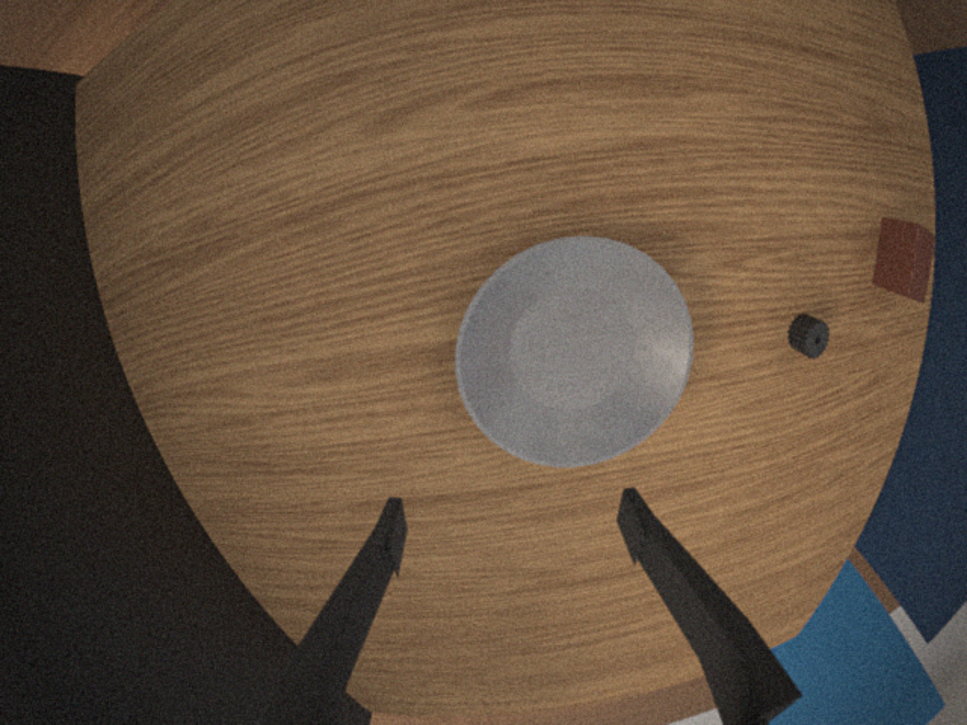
Input: How should I move, left or right, to get my gripper in line with the plate at x=574, y=351?
Output: right
Input: Where is pixel x=775, y=77 relative to my fingertips, in my own frame? In cm, please. Digits only. Count right and up and forward as positive.
Output: [19.2, 22.1, 11.8]
Input: Side of the gear at x=809, y=336 with respect to the end effector: left or right?
Output: right
Input: How far to the left or right of where the gripper is pointing is pixel x=82, y=536? In cm, please. Digits only. Count right as positive.
Output: -32.2
Input: What is the lateral distance, with direction, from the gripper tips to the block at x=902, y=259? In cm, please. Digits only. Count right as positive.
Output: 32.3
Input: how to center the jaws on pixel x=463, y=595? left or right, up or down, how much
In cm, please. Digits only. Count right and up as positive.
Output: [-2.9, -23.0]
